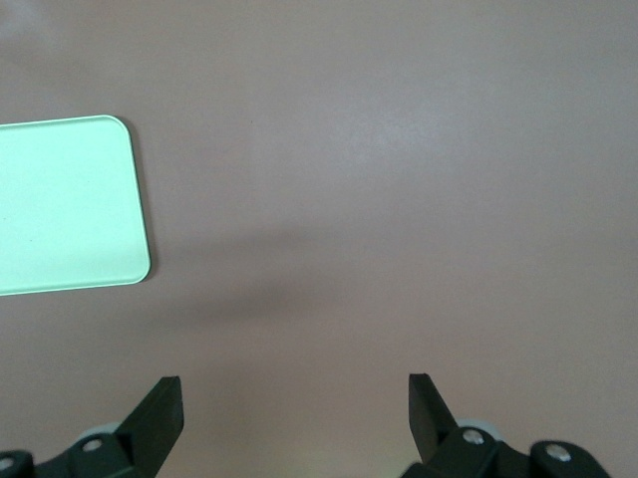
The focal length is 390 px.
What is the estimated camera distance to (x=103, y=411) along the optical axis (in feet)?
2.183

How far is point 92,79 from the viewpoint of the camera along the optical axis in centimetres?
57.9

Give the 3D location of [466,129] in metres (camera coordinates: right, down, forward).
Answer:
(0.219, -0.168, 0.583)

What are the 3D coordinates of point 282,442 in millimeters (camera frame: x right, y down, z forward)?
(-68, 354, 670)

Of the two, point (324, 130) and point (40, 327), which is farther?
point (40, 327)

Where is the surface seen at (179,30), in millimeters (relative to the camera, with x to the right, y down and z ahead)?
(-210, -312, 567)

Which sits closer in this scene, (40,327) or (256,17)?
(256,17)

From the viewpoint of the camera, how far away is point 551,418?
65.6 centimetres

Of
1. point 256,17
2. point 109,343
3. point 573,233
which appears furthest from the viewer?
point 109,343

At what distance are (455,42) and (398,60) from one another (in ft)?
0.285

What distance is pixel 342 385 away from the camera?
0.651 metres

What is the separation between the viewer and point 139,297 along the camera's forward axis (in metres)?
0.632

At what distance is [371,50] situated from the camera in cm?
56.8

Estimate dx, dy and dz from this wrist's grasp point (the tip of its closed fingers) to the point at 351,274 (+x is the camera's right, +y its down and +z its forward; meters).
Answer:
(0.059, -0.005, 0.458)

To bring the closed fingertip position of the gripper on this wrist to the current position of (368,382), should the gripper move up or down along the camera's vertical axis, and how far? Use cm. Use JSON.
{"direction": "down", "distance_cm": 18.1}

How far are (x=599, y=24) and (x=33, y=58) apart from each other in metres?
0.839

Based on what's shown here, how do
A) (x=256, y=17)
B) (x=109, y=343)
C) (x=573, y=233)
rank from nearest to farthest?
(x=256, y=17) → (x=573, y=233) → (x=109, y=343)

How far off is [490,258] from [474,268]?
0.031 m

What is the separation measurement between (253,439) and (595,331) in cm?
60.6

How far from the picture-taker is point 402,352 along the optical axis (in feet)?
2.102

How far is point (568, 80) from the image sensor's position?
1.869ft

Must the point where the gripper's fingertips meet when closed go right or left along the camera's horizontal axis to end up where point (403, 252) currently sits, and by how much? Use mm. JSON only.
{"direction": "right", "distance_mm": 141}

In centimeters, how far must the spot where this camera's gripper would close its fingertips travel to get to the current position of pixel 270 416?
56.1

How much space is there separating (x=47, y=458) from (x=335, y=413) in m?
0.518

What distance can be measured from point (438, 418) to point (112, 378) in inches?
27.29

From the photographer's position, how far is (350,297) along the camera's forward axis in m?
0.627

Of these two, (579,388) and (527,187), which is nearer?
(527,187)
